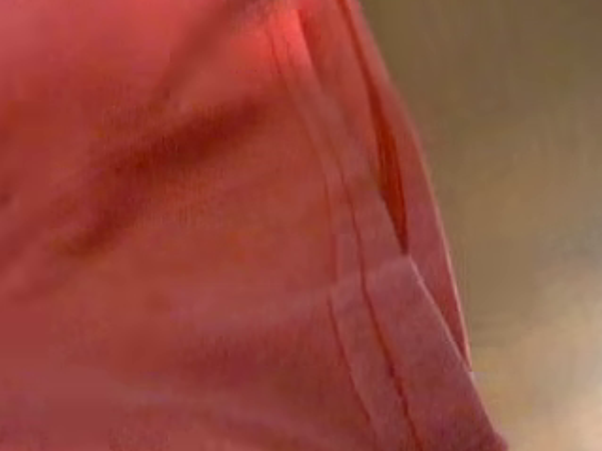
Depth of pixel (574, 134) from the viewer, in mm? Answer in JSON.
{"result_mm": 354}

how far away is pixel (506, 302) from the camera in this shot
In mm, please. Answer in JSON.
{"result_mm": 369}

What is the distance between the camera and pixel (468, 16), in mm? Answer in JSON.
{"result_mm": 369}

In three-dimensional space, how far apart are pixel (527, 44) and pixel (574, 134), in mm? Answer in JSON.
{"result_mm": 63}

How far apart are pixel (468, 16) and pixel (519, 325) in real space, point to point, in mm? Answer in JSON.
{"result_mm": 196}

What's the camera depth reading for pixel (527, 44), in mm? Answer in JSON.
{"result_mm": 360}

